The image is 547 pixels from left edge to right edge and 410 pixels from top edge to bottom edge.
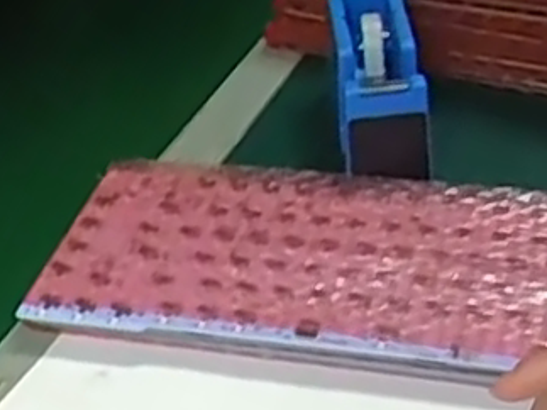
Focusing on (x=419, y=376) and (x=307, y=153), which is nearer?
(x=419, y=376)

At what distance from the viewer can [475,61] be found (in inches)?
27.43

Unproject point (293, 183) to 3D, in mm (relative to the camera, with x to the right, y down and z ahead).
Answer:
(11, -12, 594)

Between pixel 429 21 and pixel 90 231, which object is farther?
pixel 429 21

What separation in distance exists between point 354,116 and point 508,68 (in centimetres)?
16.6

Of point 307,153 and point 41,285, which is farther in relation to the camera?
point 307,153

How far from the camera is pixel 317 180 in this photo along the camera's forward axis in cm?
59.1

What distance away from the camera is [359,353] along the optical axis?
19.59 inches

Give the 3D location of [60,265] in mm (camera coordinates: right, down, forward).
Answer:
(-111, 31, 566)

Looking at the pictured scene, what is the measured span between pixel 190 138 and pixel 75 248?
0.167 meters

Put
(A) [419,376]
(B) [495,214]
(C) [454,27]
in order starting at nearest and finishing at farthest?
(A) [419,376] → (B) [495,214] → (C) [454,27]

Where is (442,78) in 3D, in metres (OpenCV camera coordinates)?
(0.113, -0.084, 0.712)

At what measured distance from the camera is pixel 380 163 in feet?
1.944

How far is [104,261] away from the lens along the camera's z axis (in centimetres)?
56.3

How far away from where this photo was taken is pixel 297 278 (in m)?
0.531

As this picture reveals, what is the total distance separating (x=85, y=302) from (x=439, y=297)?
0.174 metres

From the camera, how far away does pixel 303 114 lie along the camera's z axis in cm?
71.3

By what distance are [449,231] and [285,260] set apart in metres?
0.086

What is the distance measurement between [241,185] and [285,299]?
0.097 meters

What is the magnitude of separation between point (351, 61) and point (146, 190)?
0.136 meters

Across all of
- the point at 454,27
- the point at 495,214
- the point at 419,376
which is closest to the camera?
the point at 419,376

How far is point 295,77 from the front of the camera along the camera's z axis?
2.365ft

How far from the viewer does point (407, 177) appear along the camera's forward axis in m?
0.580
